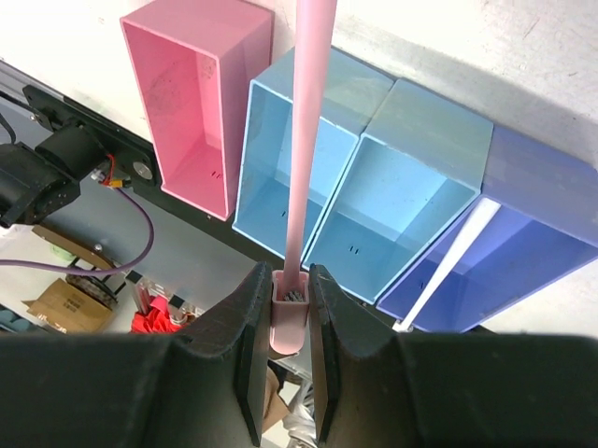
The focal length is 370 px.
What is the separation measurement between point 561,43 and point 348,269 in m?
0.226

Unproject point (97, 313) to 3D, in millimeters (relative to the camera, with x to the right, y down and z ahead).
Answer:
(-1117, 507, 2045)

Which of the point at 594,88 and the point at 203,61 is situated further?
the point at 203,61

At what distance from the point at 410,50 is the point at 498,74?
0.056m

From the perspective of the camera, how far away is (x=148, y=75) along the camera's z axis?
26.9 cm

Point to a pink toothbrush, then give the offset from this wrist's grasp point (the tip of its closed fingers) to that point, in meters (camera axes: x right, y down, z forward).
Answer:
(308, 140), offset (0.006, -0.040, -0.053)

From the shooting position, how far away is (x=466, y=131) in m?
0.230

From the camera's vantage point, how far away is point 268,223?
1.176 feet

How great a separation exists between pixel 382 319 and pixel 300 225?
42.0cm

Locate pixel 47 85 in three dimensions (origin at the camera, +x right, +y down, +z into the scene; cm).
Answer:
(-31.7, -17.4, 46.1)

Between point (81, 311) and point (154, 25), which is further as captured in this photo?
point (81, 311)

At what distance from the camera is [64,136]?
1.476 ft

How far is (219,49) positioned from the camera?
22.2cm

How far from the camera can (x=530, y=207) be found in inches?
7.96

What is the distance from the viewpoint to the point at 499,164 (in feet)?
0.716

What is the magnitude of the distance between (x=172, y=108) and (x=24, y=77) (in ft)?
0.996

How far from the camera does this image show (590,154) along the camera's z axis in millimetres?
233

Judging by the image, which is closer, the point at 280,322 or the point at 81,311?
the point at 280,322
